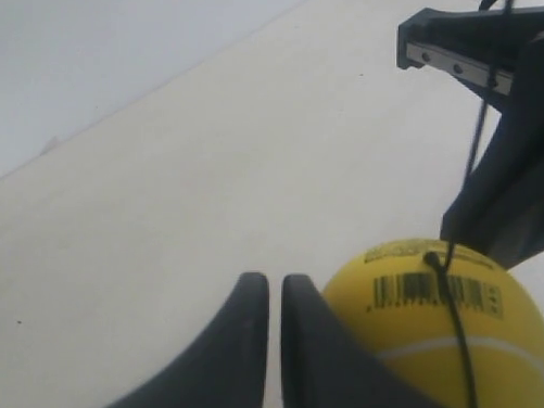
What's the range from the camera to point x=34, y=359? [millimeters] 326
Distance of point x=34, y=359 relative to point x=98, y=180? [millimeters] 170
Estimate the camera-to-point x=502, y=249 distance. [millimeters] 172
